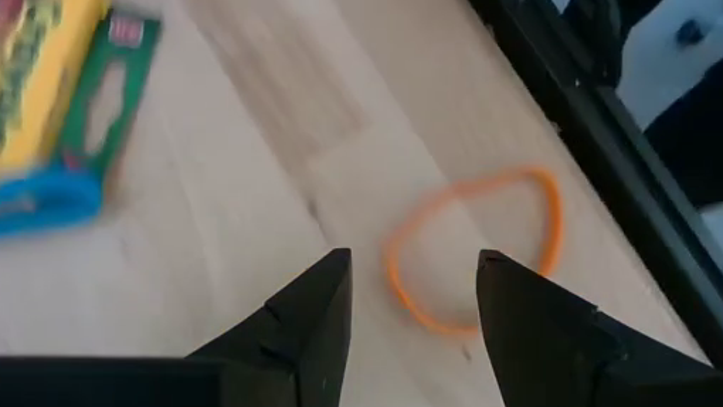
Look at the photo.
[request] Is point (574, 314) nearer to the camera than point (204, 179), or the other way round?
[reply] Point (574, 314)
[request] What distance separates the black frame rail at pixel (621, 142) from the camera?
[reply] 172 millimeters
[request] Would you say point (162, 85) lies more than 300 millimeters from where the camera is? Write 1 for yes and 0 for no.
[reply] 0
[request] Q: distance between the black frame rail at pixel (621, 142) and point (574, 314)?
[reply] 125 millimeters
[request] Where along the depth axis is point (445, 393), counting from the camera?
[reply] 150 millimeters
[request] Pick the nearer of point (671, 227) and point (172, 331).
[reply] Point (172, 331)
